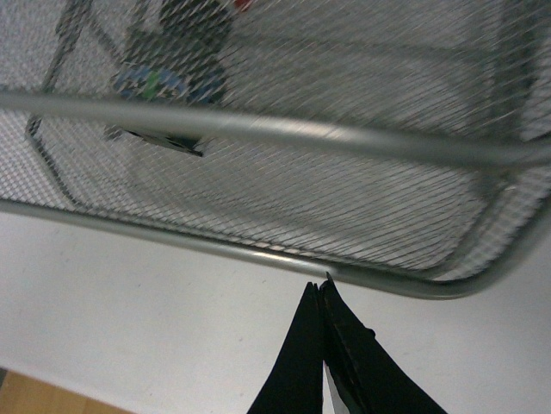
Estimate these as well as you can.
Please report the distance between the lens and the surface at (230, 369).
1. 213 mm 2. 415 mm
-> 1
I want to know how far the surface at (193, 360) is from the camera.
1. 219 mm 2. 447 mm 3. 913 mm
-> 1
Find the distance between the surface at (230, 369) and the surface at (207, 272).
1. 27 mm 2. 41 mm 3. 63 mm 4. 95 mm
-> 3
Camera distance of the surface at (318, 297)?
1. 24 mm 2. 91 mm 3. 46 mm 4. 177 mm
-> 2
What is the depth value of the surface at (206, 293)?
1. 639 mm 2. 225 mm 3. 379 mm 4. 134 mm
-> 2
